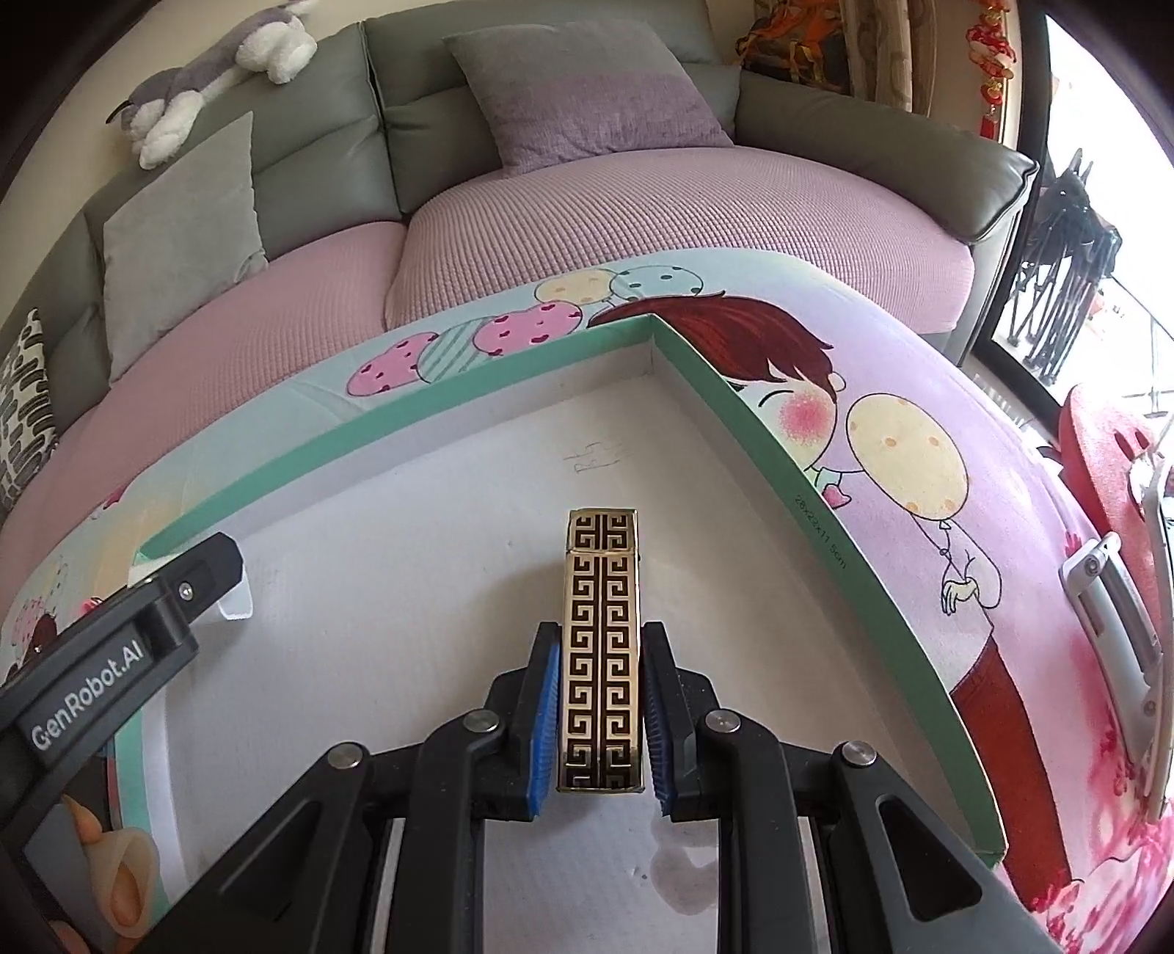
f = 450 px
Q1. I'd like the distance from the camera to the gold lighter. Use cm. Roughly is fine.
A1. 11

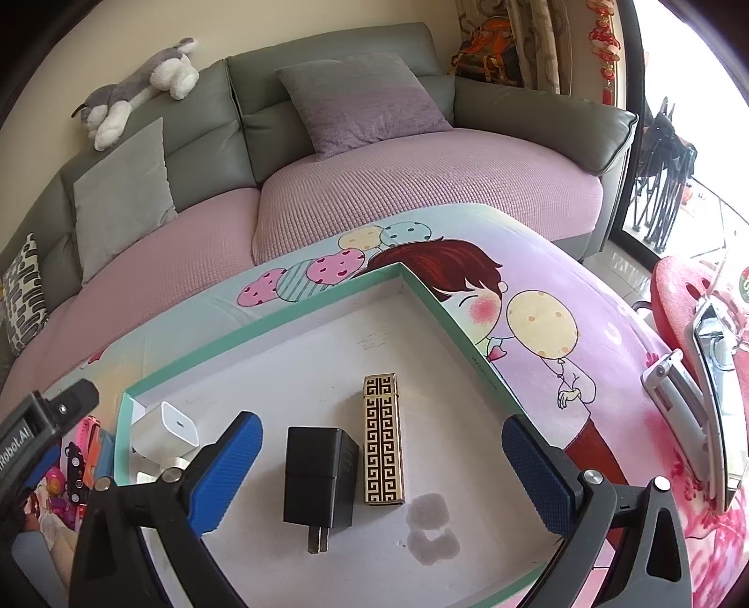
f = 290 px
Q2. I'd like the distance from the camera to the black charger near (321,470). Use cm. Roughly is fine.
A2. 12

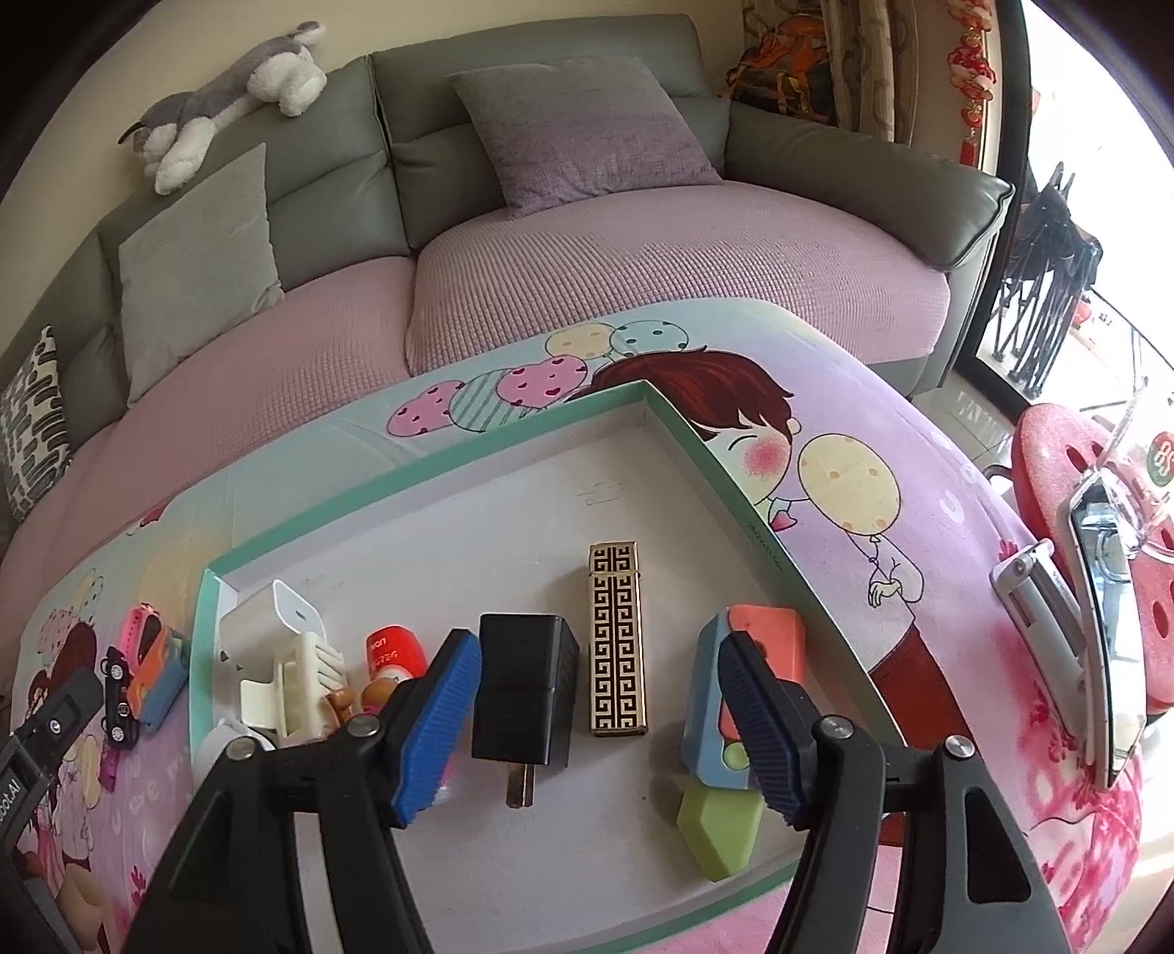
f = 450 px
Q3. I'd like the distance from the camera to the green block. Use cm. Roughly is fine.
A3. 12

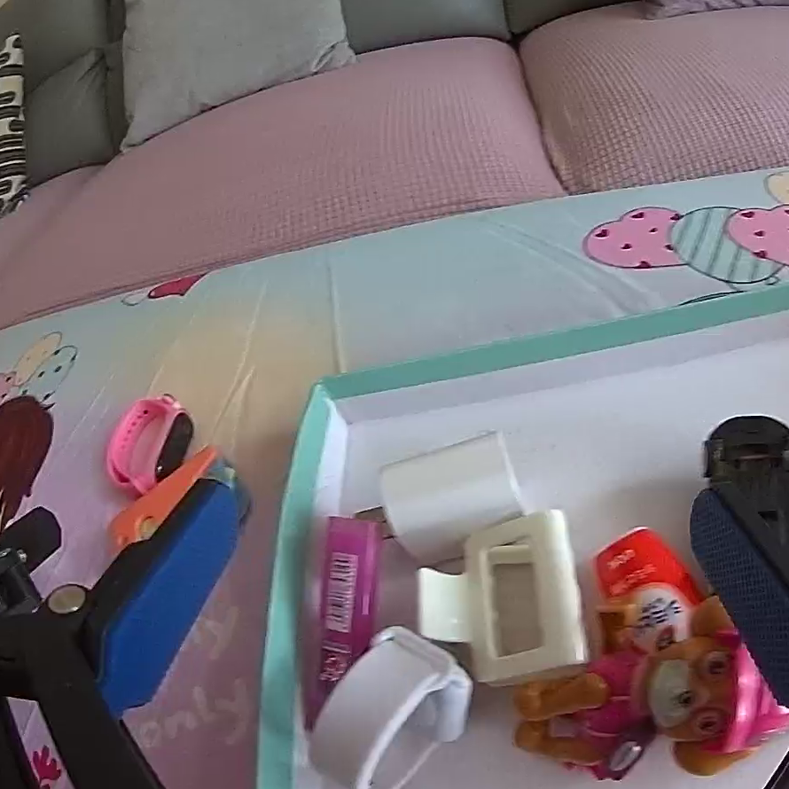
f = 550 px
Q4. I'd like the distance from the camera to the teal-edged tray. Use cm. Roughly is fine.
A4. 20

